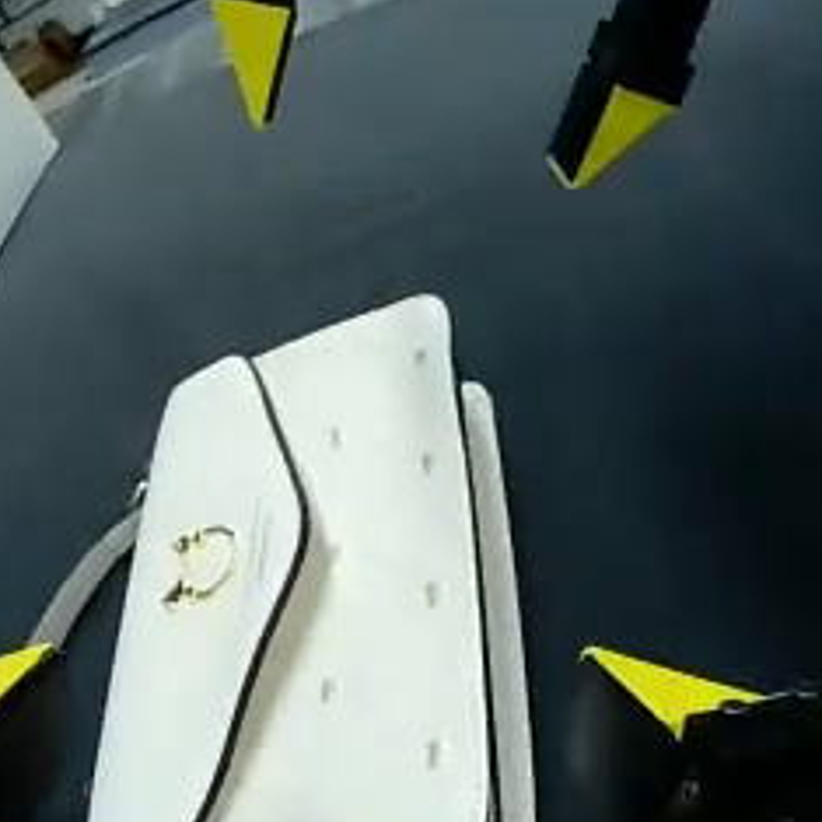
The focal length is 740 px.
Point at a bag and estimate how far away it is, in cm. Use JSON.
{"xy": [320, 585], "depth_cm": 22.1}
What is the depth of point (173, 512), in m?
0.26
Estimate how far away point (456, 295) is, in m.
0.36
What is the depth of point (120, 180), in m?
0.64
